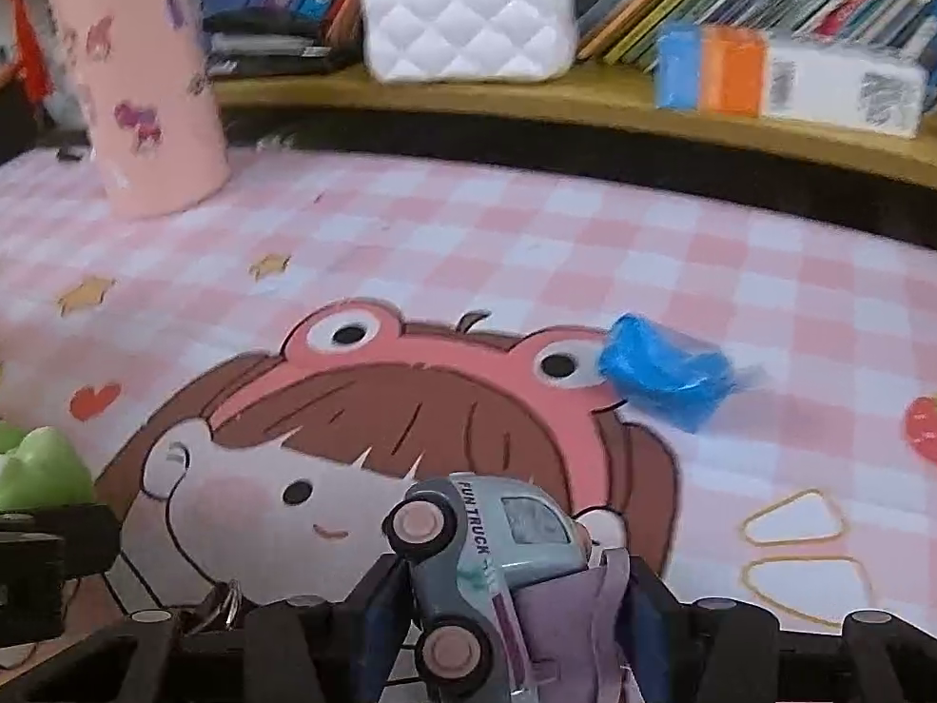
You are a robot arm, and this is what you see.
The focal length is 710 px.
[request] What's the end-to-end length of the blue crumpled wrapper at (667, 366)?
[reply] Around 4.2 cm.
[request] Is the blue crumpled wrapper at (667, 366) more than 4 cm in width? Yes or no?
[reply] No.
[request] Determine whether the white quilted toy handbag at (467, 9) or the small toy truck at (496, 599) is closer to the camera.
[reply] The small toy truck.
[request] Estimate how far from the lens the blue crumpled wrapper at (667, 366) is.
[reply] Around 21.5 cm.
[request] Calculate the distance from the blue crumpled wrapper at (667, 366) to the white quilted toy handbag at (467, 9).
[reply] Around 27.0 cm.
